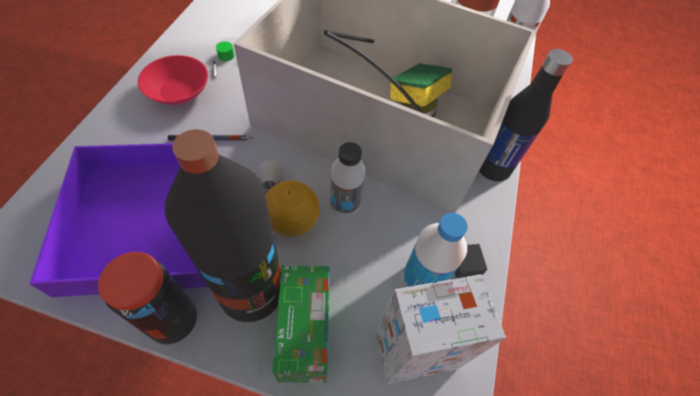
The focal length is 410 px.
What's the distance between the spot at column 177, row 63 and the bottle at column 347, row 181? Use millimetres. I get 441 mm.
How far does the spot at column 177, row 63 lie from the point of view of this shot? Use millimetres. 766 mm, roughly.
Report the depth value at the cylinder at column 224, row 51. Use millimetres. Somewhere near 792 mm.
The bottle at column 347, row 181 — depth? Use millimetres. Maybe 557 mm.
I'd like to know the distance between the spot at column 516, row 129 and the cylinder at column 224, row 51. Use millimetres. Around 548 mm, point to point.
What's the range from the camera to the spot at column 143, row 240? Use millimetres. Looks like 594 mm.
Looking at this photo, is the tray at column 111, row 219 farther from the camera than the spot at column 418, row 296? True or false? True
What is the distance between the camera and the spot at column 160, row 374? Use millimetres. Close to 1165 mm.
